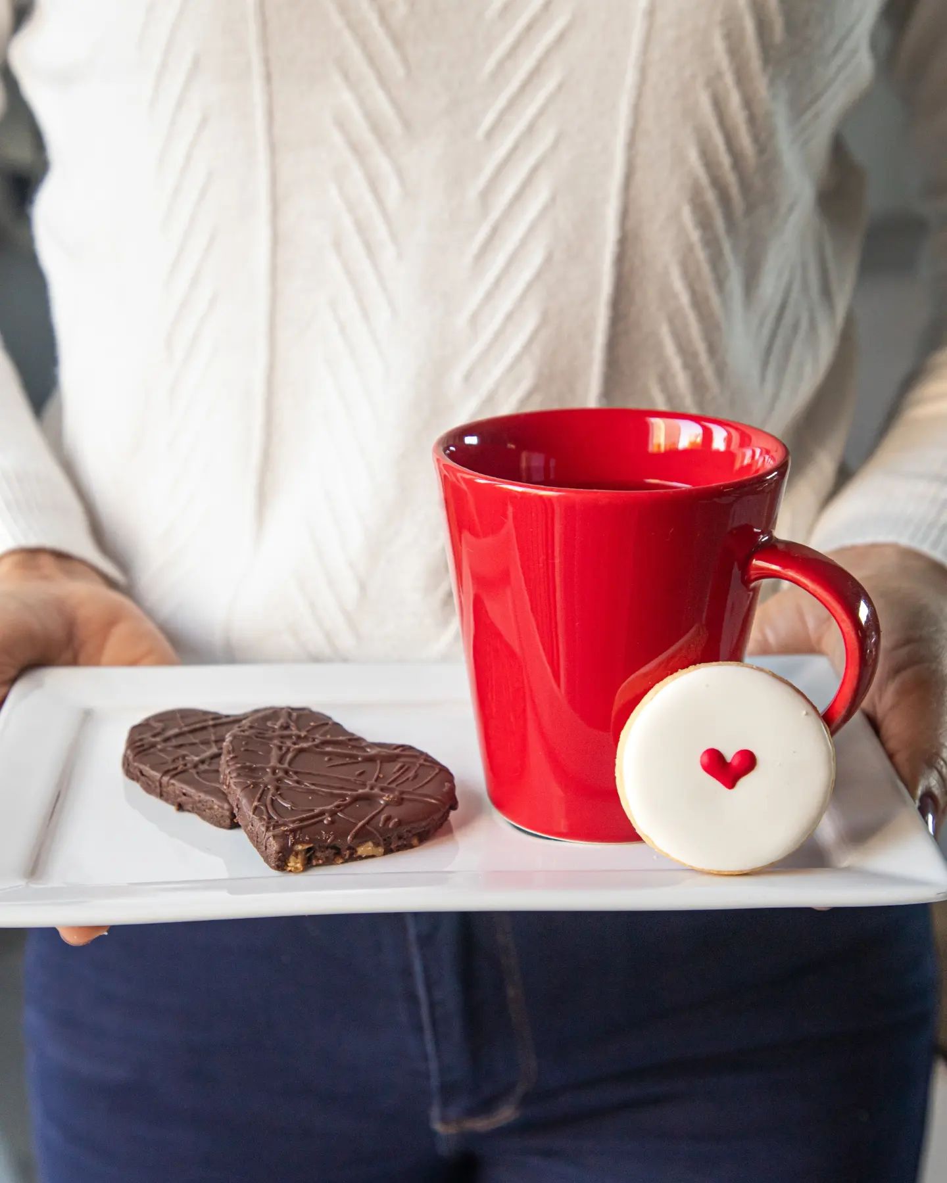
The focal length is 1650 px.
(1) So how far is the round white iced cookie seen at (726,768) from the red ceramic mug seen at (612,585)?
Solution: 5.7 centimeters.
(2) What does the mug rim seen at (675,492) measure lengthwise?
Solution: 9.5 centimeters.
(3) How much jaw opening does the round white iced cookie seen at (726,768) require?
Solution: 5.8 centimeters.
